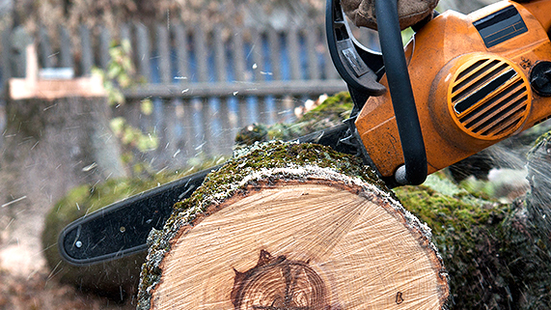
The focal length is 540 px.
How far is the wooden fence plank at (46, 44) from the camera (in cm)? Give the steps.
Edges: (42, 26), (49, 67)
Physical size ≈ 41.0 cm
Apparent size = √((49 − 42)² + (67 − 26)²) = 42 px
Depth = focal length × physical size ÷ apparent size = 540 × 41.0 ÷ 42 = 527.1 cm
